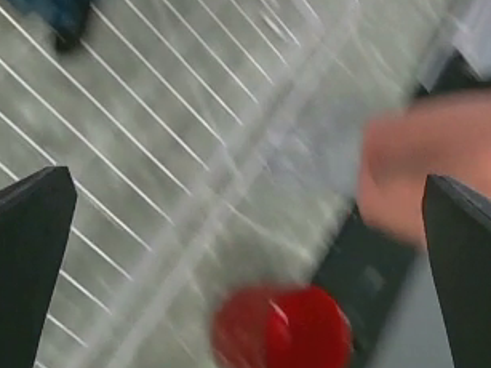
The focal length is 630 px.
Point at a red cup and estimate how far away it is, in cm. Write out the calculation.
Pixel: (279, 338)
Opposite edges: (211, 343), (351, 343)
Size in pixels = 351 - 211 = 140 px
True size ≈ 11.4 cm
Depth = focal length × true size / size in pixels = 630 × 11.4 / 140 = 51.3 cm
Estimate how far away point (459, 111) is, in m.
0.27
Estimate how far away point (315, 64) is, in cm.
65.4
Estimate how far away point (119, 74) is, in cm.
52.2
